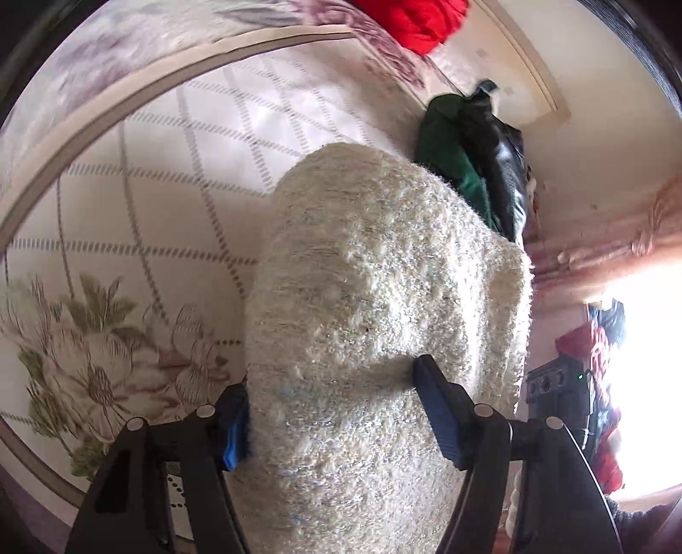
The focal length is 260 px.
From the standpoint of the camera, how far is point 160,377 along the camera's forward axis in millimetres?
120

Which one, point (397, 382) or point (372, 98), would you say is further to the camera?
point (372, 98)

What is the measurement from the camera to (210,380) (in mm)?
139

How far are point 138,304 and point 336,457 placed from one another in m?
0.135

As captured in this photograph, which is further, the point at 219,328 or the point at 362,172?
the point at 219,328

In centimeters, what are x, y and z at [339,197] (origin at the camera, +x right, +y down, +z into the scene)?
(-0.2, -3.5, 9.8)

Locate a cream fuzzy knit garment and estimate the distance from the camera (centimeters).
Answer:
(375, 307), 9.3 centimeters

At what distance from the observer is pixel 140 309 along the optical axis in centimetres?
12.0

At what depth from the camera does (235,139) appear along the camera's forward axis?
0.177 meters

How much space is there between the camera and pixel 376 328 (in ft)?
0.307

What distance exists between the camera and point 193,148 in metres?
0.153

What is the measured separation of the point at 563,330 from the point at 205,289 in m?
1.612

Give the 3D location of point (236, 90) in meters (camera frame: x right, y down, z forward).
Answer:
(-0.104, -0.190, 0.182)

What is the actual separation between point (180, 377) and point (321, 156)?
0.144m

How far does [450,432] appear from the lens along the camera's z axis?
0.068m

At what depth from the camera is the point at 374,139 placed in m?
0.299

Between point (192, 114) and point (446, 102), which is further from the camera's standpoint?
point (446, 102)

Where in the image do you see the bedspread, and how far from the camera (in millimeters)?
(179,179), 145 millimeters

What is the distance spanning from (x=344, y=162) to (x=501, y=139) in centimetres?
36.6
